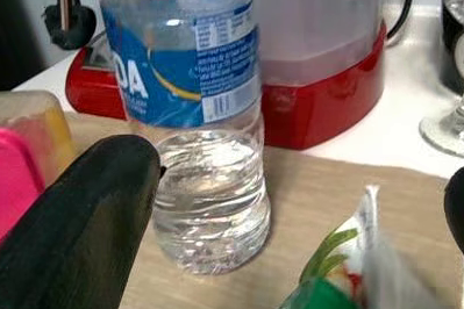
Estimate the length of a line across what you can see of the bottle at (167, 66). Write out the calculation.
Actual size ≈ 5.7 cm
Opposite edges: (115, 71), (257, 58)
Apparent size = √((257 - 115)² + (71 - 58)²) = 143 px
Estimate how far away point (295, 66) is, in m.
0.312
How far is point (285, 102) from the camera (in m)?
0.323
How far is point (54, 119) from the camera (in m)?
0.252
